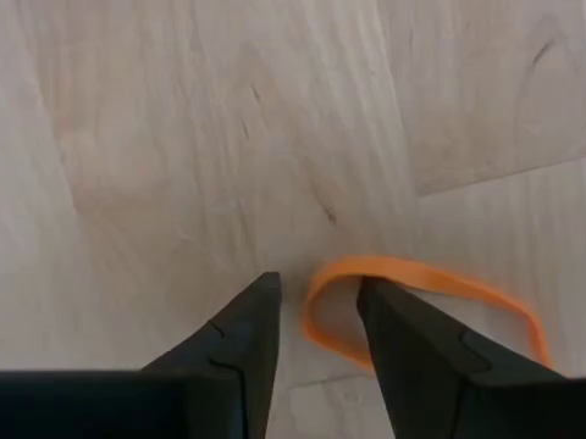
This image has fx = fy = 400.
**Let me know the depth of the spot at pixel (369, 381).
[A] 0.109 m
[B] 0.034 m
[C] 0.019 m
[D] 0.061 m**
A

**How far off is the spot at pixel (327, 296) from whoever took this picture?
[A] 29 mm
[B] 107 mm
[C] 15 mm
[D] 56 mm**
B

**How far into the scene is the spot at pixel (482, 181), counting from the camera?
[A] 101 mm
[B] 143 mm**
A

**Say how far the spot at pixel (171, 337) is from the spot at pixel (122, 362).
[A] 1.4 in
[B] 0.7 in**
B

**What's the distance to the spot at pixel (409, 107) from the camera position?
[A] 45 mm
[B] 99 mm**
B

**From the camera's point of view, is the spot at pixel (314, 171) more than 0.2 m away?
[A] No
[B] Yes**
A

